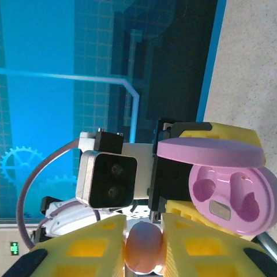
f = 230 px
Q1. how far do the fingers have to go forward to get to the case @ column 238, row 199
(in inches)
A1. 1.1 inches.

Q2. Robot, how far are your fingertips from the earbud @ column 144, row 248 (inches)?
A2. 0.5 inches.

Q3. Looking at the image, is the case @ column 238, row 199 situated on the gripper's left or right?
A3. Right.

